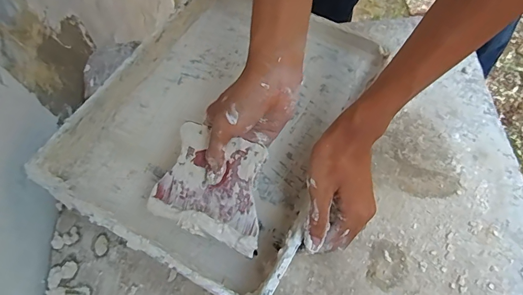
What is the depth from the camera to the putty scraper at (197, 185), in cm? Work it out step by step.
Edges: (147, 200), (257, 248)
True span across the line of sight ≈ 11.8 cm
Span in the image = √((257 − 147)² + (248 − 200)²) = 120 px
Focal length ≈ 380 px
Distance = focal length × true span / span in the image = 380 × 11.8 / 120 = 37.4 cm
